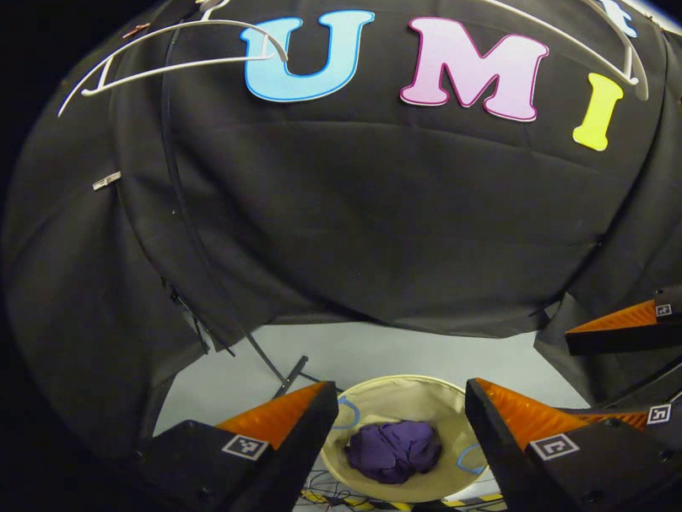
Tell me the distance from the camera to the spot at <273, 208>. Roughly is fine.
around 733 mm
Work out how much farther the spot at <434, 351> lies from the camera than the spot at <322, 158> does. Roughly is fine.
around 266 mm
How far is the spot at <300, 249> from me, looking through this camera? Roughly is fine.
around 820 mm
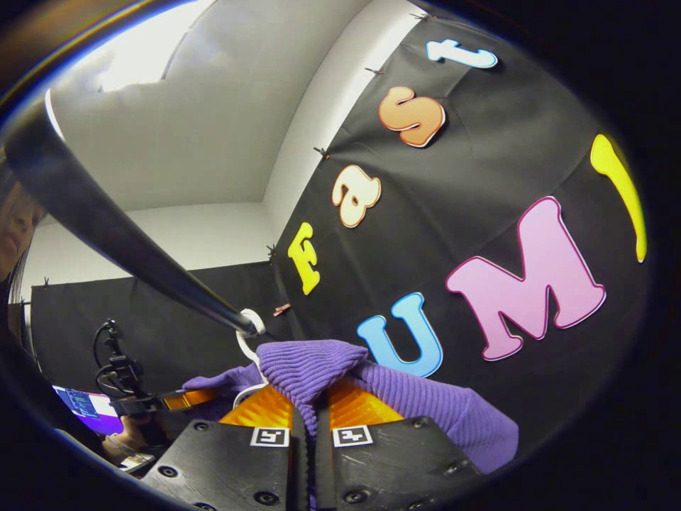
Tell me the distance from the camera to the spot at <401, 156>. Roughly is fine.
around 602 mm
Work out how much farther the spot at <282, 134> lies from the camera than the spot at <309, 158> does. Roughly is fine.
around 312 mm
How far is the spot at <145, 154> from me, looking through this camera? Roughly is fine.
around 1286 mm
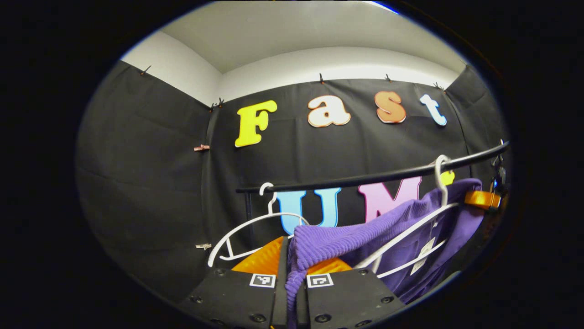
Tell me the distance from the camera to the spot at <180, 224>. Roughly is fine.
around 627 mm
Work out how much farther the spot at <304, 89> lies from the camera than the spot at <250, 189> does. Roughly is fine.
around 444 mm
How far is the spot at <315, 201> from me, looking through this camera? Roughly is fine.
around 650 mm
